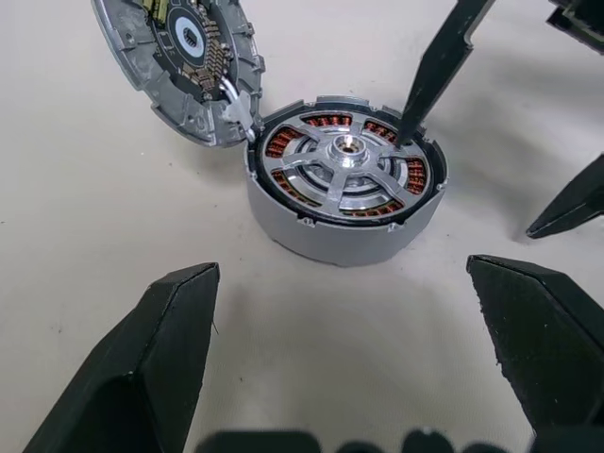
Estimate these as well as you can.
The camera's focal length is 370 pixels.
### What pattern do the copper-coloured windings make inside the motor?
The copper-coloured windings form a ring around the centre, seen between the metal spokes.

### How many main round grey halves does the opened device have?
The opened device has two main round grey halves.

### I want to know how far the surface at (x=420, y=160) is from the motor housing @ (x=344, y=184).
4.1 cm.

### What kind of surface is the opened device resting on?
It is resting on a plain, smooth, off-white surface.

